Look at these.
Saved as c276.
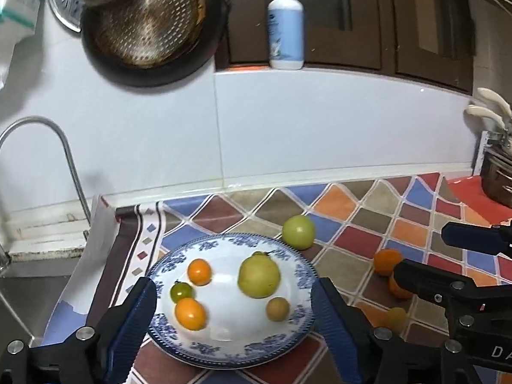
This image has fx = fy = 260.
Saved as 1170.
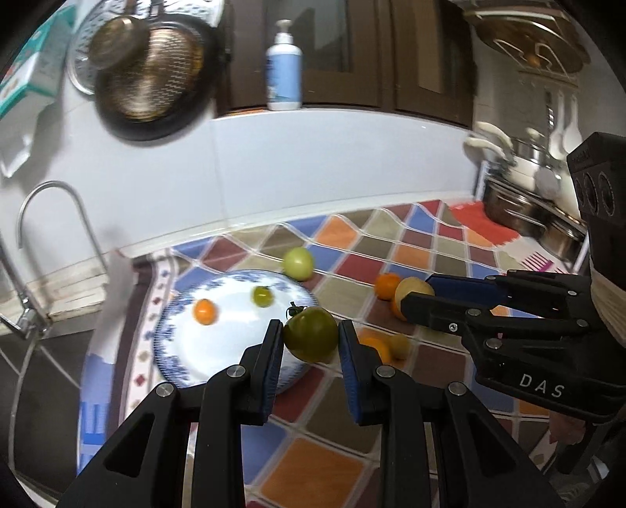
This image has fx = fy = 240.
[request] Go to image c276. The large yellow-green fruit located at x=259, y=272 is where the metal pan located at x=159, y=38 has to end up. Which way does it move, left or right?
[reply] right
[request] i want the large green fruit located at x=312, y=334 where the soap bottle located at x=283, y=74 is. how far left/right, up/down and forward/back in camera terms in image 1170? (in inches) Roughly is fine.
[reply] left by 2 inches, up by 14 inches, forward by 8 inches
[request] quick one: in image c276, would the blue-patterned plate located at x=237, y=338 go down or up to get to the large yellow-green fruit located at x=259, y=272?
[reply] up
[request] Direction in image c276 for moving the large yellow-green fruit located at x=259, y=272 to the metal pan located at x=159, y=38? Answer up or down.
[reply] up
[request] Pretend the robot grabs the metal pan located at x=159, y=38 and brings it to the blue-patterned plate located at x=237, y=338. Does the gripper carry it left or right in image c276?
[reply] right
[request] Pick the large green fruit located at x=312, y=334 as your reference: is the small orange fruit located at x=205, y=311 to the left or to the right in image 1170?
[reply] left
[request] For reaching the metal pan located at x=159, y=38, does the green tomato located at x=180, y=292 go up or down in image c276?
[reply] up
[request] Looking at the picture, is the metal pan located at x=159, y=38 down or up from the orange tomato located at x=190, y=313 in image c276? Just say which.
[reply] up
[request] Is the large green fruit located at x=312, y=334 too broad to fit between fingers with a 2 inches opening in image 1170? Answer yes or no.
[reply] no
